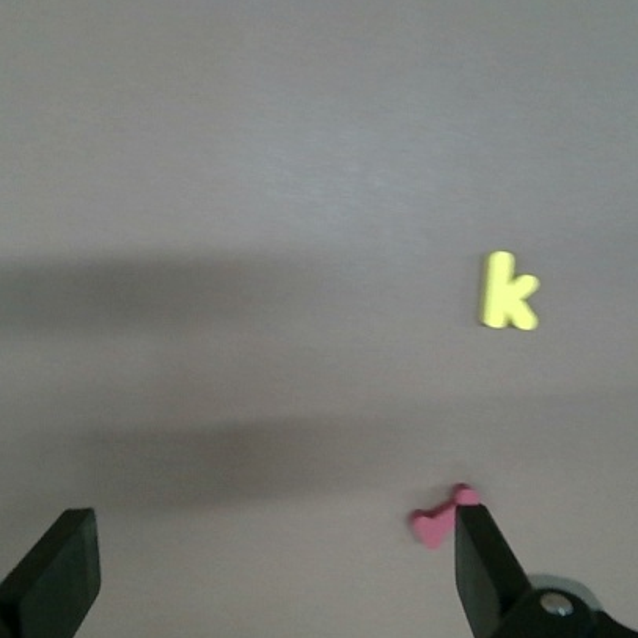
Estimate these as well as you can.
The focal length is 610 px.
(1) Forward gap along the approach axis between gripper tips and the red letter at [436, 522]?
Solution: 4.0 in or so.
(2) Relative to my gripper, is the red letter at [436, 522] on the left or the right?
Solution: It's right for the red letter at [436, 522].
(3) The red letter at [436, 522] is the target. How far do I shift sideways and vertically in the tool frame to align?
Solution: You'd move 2.5 in right and 2.1 in down.
